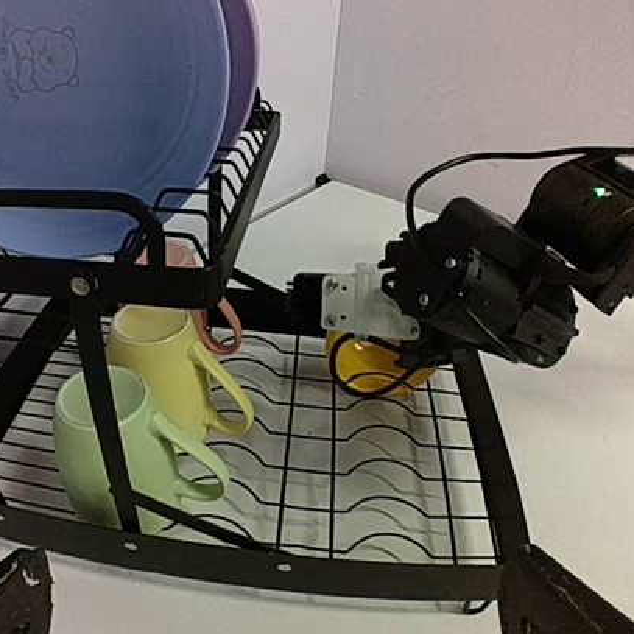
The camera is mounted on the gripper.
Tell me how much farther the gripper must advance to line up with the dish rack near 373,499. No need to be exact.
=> About 235 millimetres.
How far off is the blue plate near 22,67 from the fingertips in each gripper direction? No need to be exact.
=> 125 millimetres left, 103 millimetres up and 191 millimetres forward in the gripper frame.
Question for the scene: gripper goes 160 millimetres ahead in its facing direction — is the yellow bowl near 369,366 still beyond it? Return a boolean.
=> True
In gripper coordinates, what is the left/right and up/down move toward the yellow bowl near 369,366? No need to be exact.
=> To line the gripper up with the yellow bowl near 369,366 in its own frame, it should move 83 millimetres right and 151 millimetres down.
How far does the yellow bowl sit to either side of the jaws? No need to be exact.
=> It comes to 83 millimetres right.
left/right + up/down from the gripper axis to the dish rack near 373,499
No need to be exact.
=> The sideways and vertical offset from the gripper's axis to the dish rack near 373,499 is 76 millimetres right and 211 millimetres down.
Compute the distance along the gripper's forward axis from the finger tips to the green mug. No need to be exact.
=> The green mug: 186 millimetres.
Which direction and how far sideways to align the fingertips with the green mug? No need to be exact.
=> About 73 millimetres left.
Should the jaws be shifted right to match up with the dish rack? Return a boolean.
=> True
